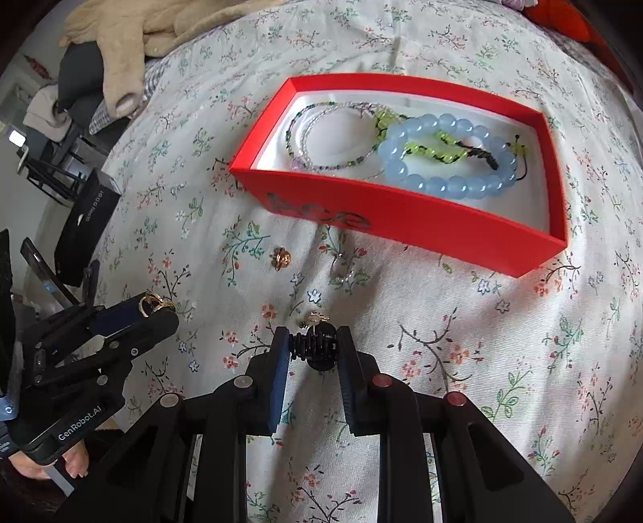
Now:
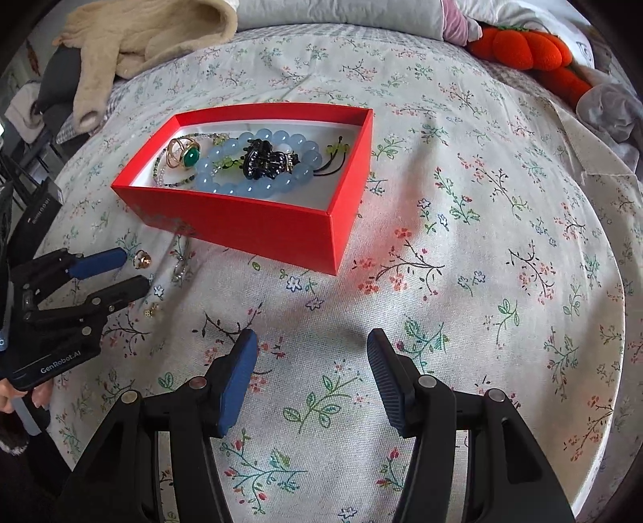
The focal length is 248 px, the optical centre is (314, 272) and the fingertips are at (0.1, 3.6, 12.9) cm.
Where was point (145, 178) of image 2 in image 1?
[273, 157]
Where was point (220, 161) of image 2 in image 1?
[404, 146]
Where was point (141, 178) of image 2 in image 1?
[267, 158]
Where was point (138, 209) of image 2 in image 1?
[263, 195]
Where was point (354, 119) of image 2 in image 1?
[526, 118]
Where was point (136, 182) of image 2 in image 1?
[261, 164]
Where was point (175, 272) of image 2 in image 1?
[334, 272]
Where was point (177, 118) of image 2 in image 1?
[292, 83]
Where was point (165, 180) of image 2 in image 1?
[313, 161]
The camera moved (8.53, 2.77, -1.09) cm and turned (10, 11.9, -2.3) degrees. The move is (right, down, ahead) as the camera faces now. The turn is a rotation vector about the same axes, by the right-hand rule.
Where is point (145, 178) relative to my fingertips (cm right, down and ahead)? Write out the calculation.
Match in image 1: (273, 157)
Lens distortion: too large to triangulate
Estimated depth ≈ 15.8 cm
Right of the camera ≈ -13.9 cm
Down from the camera ≈ -7.7 cm
Offset = (right, down, depth) - fingertips = (-13.9, -7.7, 15.8) - (0.1, 3.6, 12.9) = (-14.0, -11.3, 2.9) cm
Between the fingers? no
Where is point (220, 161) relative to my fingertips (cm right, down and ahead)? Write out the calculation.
Match in image 1: (404, 146)
Lens distortion: too large to triangulate
Estimated depth ≈ 13.9 cm
Right of the camera ≈ -6.0 cm
Down from the camera ≈ -7.0 cm
Offset = (right, down, depth) - fingertips = (-6.0, -7.0, 13.9) - (0.1, 3.6, 12.9) = (-6.1, -10.6, 1.0) cm
Between the fingers? no
